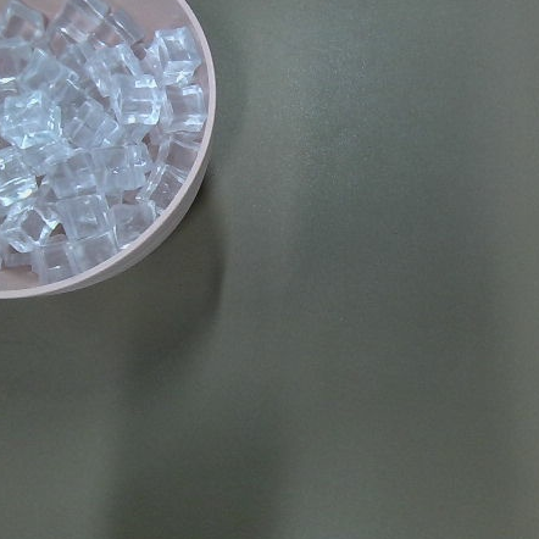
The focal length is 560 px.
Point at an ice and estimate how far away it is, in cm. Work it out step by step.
Location: (18, 21)
Edges: (17, 37), (21, 2)
Size in the image = √((21 - 17)² + (37 - 2)²) = 35 px
Real size ≈ 2.1 cm
Distance = focal length · real size / size in the image = 560 · 2.1 / 35 = 33.6 cm
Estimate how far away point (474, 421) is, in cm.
33.5
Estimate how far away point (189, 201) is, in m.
0.30
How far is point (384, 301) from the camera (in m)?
0.35
